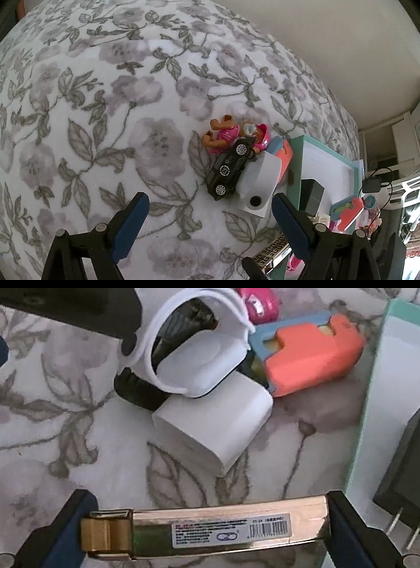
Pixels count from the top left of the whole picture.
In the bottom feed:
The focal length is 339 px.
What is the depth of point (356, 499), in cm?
14.7
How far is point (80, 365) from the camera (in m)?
0.207
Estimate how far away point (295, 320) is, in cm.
17.7
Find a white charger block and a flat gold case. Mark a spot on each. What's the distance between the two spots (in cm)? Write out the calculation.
White charger block: pixel (215, 433), depth ≈ 14.7 cm
Flat gold case: pixel (207, 529), depth ≈ 9.8 cm
Offset in the image plane ≈ 2.5 cm
Depth offset = 14.7 − 9.8 = 4.9 cm
Distance = √(offset in the image plane² + depth offset²) = √(2.5² + 4.9²) = 5.5 cm
